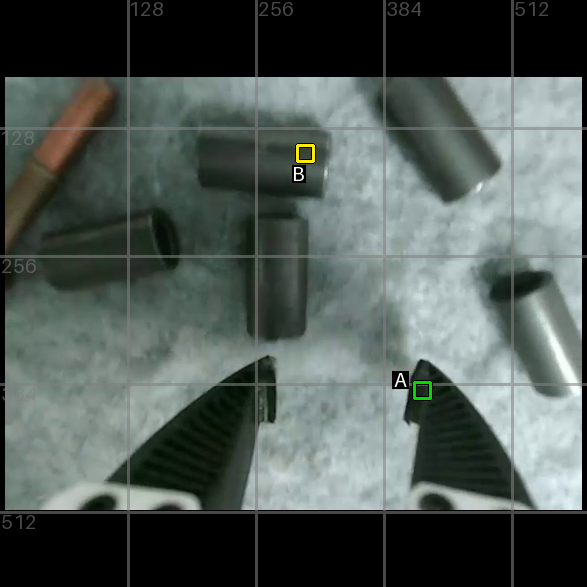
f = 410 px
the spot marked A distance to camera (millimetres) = 109
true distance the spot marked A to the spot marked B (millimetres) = 69
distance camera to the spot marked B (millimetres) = 103
